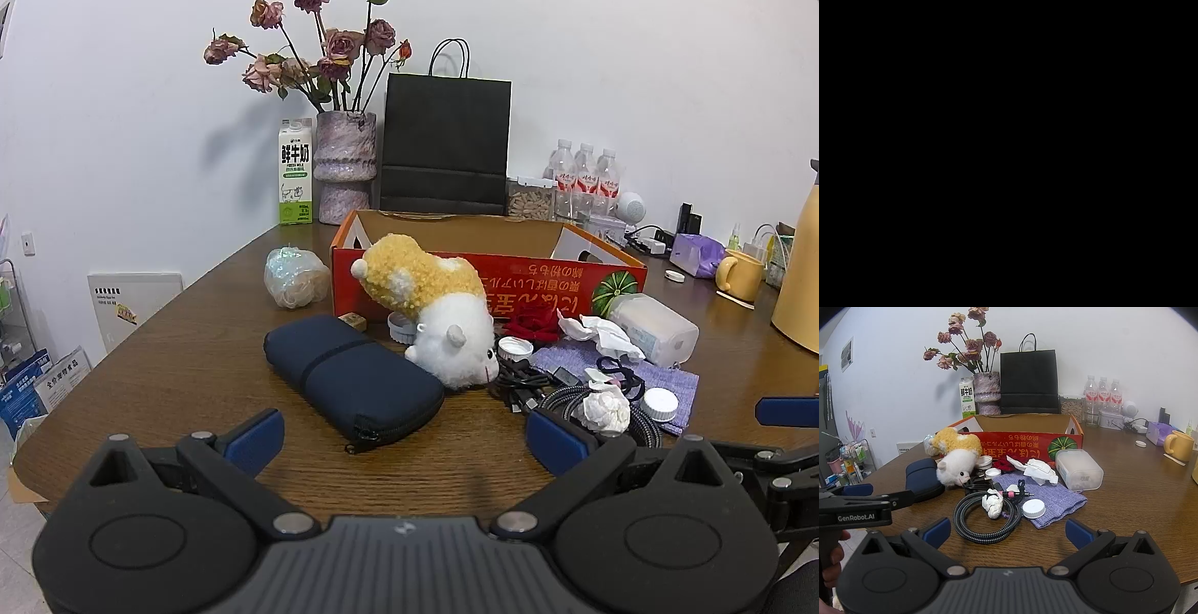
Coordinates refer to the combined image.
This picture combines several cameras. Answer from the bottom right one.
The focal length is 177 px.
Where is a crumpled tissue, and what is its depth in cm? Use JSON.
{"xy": [993, 504], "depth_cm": 23.0}
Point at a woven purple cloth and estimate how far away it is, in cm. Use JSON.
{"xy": [1055, 495], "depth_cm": 26.0}
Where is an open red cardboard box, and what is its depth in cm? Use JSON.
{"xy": [1020, 446], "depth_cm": 35.8}
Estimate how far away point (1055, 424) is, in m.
0.532
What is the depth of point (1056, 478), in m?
0.288
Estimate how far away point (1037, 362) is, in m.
0.628
